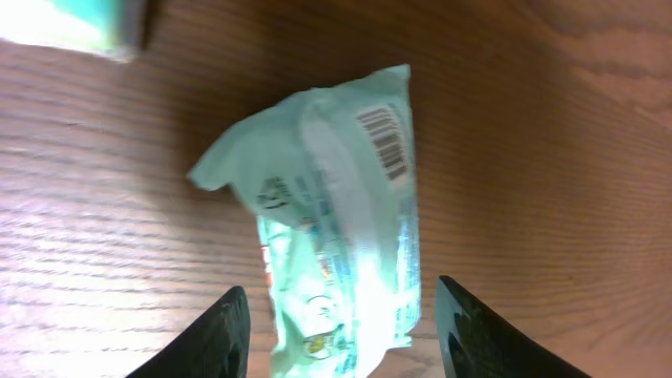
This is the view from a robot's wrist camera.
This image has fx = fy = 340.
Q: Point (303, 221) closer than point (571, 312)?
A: yep
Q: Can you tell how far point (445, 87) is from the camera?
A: The camera is separated from point (445, 87) by 15.3 cm.
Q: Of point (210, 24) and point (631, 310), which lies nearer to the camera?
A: For point (210, 24) versus point (631, 310), closer to the camera is point (210, 24).
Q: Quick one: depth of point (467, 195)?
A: The camera is separated from point (467, 195) by 17.5 cm.
